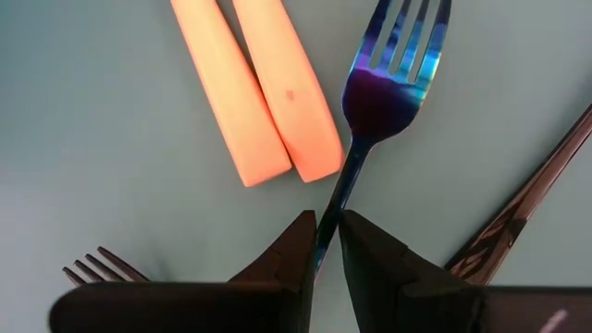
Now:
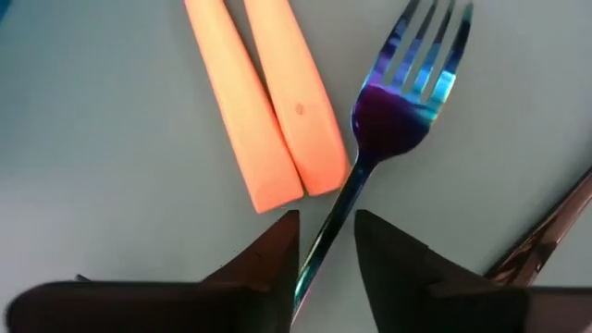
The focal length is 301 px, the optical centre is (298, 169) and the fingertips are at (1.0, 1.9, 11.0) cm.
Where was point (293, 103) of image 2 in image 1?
[283, 90]
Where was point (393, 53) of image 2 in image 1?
[378, 34]
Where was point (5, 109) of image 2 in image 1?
out of view
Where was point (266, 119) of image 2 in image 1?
[256, 106]
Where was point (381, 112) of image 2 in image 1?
[371, 95]
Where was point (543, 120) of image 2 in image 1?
[518, 96]
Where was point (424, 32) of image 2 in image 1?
[406, 11]
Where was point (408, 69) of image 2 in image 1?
[394, 50]
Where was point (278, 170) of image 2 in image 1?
[266, 148]
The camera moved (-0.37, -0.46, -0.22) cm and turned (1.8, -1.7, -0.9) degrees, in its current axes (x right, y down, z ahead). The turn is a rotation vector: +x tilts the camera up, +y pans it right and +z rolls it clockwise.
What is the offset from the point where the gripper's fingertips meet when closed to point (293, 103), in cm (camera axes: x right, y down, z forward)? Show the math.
Match in image 1: (283, 90)
Lens distortion: small
With the camera's turn undone = (283, 90) rotated by (-1.8, 1.7, 0.9) degrees = (293, 100)
Shift in y = 100 − 103 = -3 px, too small to triangulate
Depth ≈ 10.7 cm
Right of the camera = (x − centre x) × depth ÷ focal length = (293 − 298) × 10.7 ÷ 301 = -0.2 cm
Down from the camera = (y − centre y) × depth ÷ focal length = (103 − 169) × 10.7 ÷ 301 = -2.3 cm
Offset = (right, down, depth) − fingertips = (-0.2, -2.3, 10.7) − (1.0, 1.9, 11.0) = (-1.2, -4.2, -0.3) cm
Between the fingers? no
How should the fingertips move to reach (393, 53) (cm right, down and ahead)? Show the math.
Match in image 1: (378, 34)
Lens distortion: small
With the camera's turn undone = (378, 34) rotated by (-1.8, 1.7, 0.9) degrees = (389, 45)
Shift in y = 45 − 53 = -8 px, too small to triangulate
Depth ≈ 10.1 cm
Right of the camera = (x − centre x) × depth ÷ focal length = (393 − 298) × 10.1 ÷ 301 = 3.2 cm
Down from the camera = (y − centre y) × depth ÷ focal length = (53 − 169) × 10.1 ÷ 301 = -3.9 cm
Offset = (right, down, depth) − fingertips = (3.2, -3.9, 10.1) − (1.0, 1.9, 11.0) = (2.2, -5.8, -0.9) cm
Between the fingers? no
